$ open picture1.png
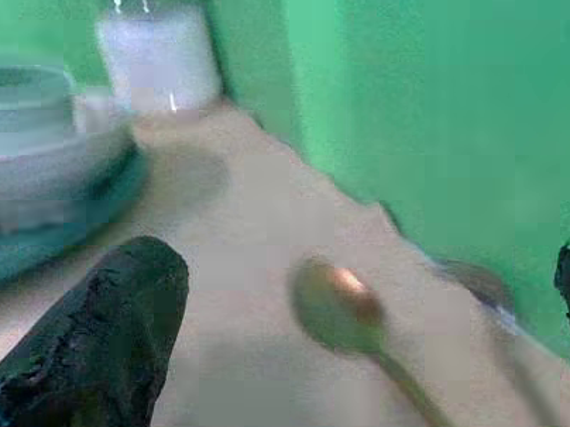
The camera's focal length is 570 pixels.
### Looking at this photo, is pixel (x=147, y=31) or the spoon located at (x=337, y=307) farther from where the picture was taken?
Pixel (x=147, y=31)

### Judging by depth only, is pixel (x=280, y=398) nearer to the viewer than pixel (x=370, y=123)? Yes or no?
Yes

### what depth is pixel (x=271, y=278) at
31.7 centimeters

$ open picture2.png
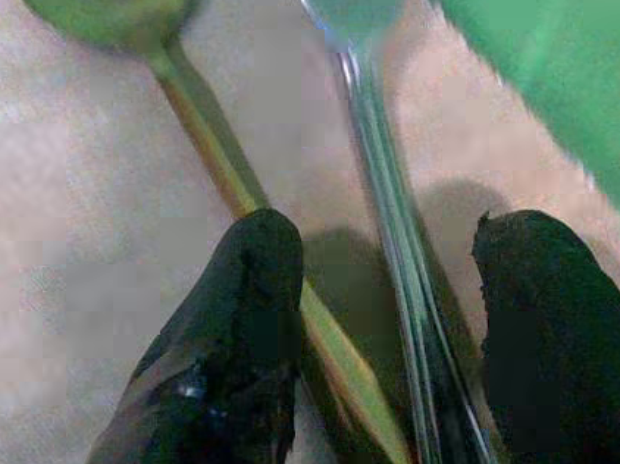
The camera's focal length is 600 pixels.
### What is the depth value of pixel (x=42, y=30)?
13.4 centimeters

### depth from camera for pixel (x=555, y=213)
11.9 centimeters

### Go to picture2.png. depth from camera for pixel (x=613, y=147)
11.5 centimeters

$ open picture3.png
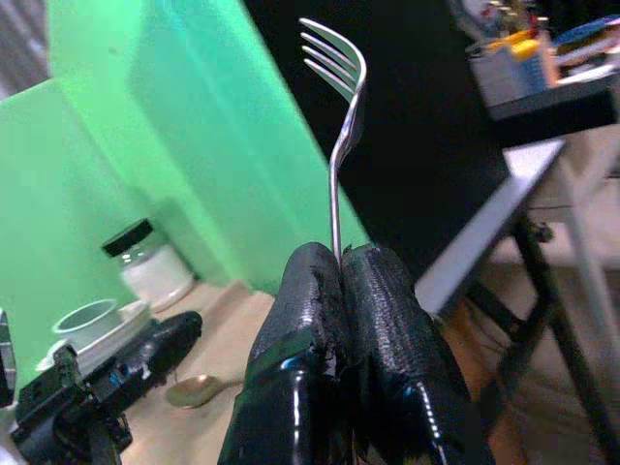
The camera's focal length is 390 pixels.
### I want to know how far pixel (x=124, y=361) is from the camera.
25.8 centimeters

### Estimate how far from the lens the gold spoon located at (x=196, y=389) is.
43.4 centimeters

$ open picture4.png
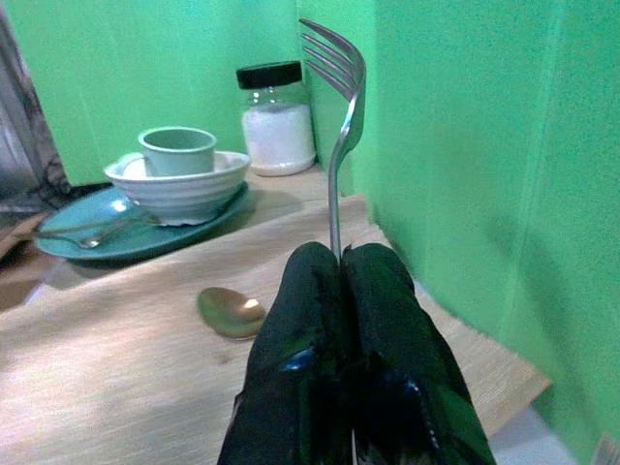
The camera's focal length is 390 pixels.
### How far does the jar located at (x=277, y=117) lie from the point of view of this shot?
53.5 centimeters

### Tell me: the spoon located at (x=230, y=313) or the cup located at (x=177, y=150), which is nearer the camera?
The spoon

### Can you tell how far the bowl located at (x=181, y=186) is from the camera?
37.9 centimeters

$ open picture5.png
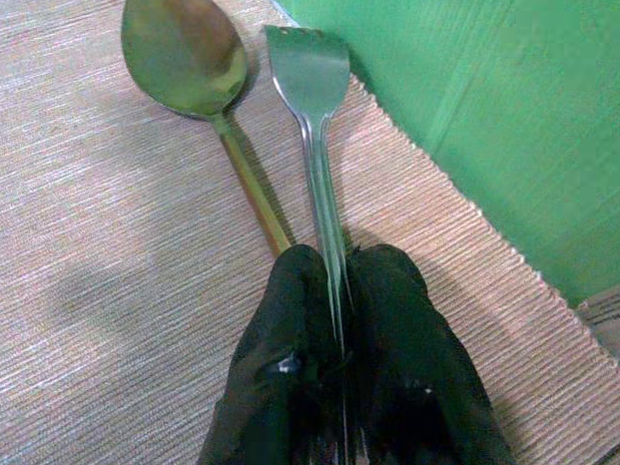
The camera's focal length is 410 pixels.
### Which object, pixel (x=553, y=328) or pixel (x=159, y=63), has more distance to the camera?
Pixel (x=159, y=63)

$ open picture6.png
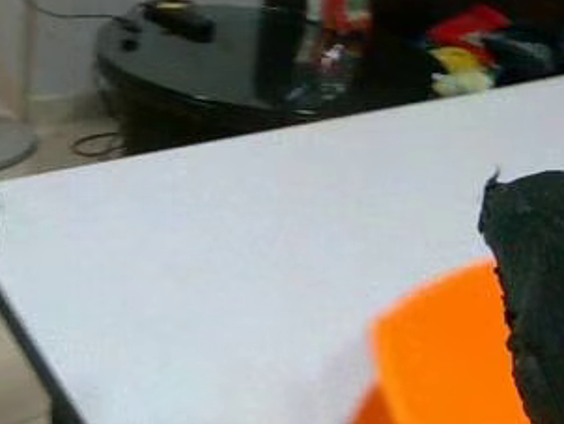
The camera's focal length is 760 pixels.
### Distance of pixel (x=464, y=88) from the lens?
131.3 centimeters

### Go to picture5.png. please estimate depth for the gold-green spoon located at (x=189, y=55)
13.3 centimeters

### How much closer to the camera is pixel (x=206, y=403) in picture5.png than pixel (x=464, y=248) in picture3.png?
34.1 centimeters

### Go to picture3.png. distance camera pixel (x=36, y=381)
24.3 centimeters

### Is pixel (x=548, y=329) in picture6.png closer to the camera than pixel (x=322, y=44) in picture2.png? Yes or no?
Yes

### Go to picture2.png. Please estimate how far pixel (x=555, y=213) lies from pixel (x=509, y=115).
2.5 centimeters

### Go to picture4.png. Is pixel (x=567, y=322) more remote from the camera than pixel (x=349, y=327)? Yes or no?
Yes

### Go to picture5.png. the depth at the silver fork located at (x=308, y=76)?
13.0 centimeters

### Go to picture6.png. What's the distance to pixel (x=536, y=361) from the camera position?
9.3 centimeters

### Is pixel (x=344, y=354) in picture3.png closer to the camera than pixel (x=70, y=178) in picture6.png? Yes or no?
Yes

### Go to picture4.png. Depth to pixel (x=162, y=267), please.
33.1 centimeters

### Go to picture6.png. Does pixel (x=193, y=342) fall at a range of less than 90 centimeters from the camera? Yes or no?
Yes

